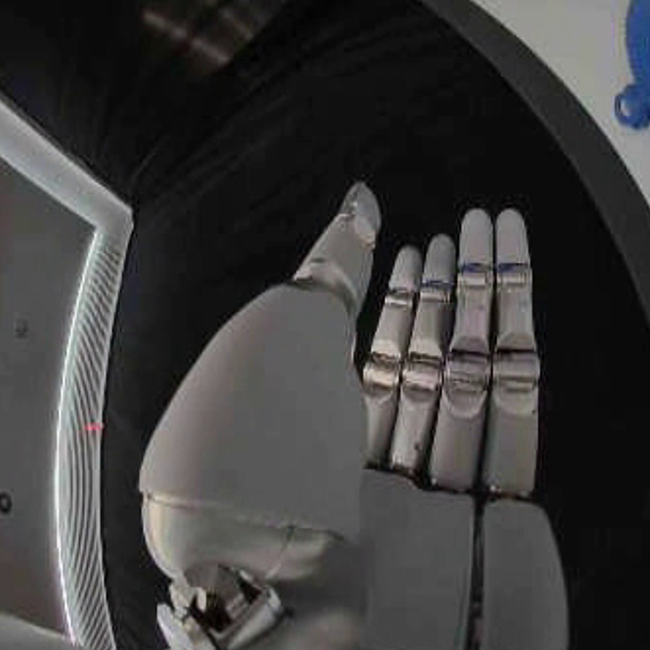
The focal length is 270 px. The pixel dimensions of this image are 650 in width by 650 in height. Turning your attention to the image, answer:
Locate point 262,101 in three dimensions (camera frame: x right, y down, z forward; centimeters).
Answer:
(-27.3, -76.0, 96.4)

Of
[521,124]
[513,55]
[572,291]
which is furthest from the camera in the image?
[521,124]

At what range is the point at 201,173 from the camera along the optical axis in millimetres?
1037

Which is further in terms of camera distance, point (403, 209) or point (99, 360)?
point (99, 360)

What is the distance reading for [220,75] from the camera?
90.2 centimetres

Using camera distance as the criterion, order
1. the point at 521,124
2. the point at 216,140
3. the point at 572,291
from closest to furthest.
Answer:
the point at 572,291 → the point at 521,124 → the point at 216,140

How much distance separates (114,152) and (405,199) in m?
1.407

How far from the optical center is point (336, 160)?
2.418 feet

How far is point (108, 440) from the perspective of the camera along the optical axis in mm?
998

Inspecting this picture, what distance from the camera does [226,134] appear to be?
101.9cm

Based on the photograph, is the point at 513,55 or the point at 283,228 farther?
the point at 283,228

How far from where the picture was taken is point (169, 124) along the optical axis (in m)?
1.002

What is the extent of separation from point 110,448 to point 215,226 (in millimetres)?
979

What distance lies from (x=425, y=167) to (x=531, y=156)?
28.6 cm

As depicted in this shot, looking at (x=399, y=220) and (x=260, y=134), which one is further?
(x=260, y=134)

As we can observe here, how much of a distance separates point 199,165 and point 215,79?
32.1 cm

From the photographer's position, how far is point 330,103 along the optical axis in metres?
0.798

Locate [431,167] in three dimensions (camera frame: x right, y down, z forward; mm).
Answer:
(274, -325, 610)

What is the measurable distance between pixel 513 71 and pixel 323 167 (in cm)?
62.9

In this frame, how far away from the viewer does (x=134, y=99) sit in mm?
853

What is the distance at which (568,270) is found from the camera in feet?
1.279

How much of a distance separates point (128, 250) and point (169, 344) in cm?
71.9

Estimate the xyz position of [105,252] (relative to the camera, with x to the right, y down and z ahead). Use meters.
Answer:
(-1.182, -0.299, 1.128)
